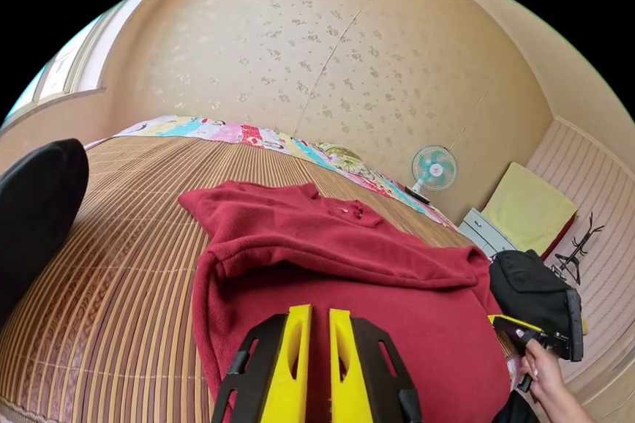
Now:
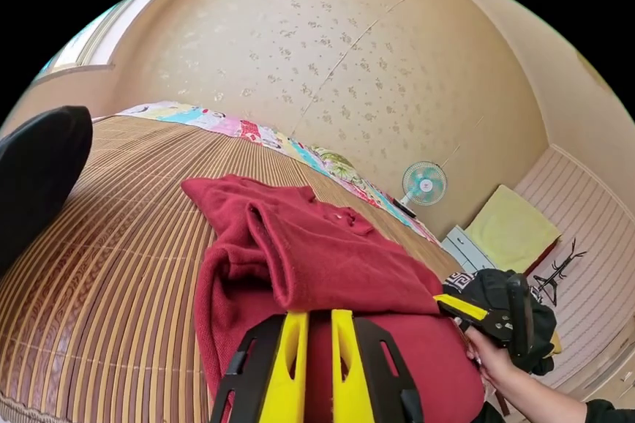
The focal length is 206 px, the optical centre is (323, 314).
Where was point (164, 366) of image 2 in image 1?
[168, 373]
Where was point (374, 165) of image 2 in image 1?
[381, 154]
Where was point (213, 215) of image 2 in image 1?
[207, 224]
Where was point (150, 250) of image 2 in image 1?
[153, 265]
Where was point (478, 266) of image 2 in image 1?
[498, 248]
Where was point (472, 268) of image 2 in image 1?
[492, 251]
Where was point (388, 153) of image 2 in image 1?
[394, 141]
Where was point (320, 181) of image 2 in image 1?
[326, 177]
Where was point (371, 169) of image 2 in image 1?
[378, 159]
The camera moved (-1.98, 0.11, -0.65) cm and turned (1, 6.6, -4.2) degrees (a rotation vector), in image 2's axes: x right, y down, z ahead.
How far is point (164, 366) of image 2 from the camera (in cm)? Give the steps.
Same point in image 1: (168, 373)
Lens distortion: too large to triangulate
Depth by eye ≈ 10.7 cm
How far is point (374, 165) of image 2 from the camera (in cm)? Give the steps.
Same point in image 1: (381, 154)
Lens distortion: too large to triangulate
Depth by eye ≈ 159.2 cm
